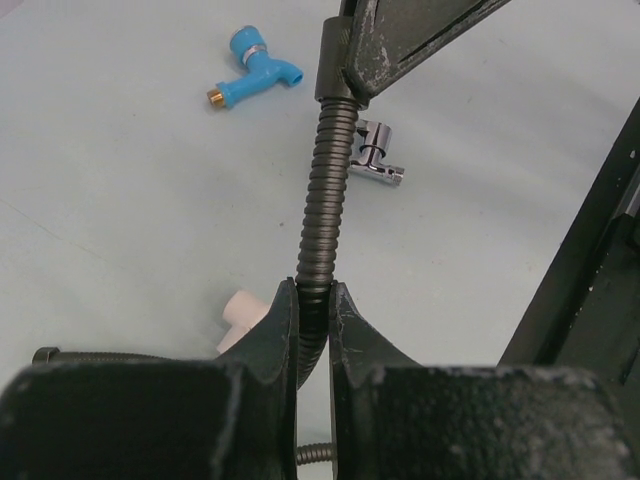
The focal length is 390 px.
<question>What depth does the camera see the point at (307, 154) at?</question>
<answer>430 millimeters.</answer>
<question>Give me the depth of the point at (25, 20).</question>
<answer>481 millimeters.</answer>
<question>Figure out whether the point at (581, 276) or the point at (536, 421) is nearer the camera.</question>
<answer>The point at (536, 421).</answer>
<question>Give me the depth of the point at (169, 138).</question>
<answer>434 millimeters.</answer>
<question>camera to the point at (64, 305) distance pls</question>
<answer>375 millimeters.</answer>
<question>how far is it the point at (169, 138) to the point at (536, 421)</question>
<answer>462 millimeters.</answer>
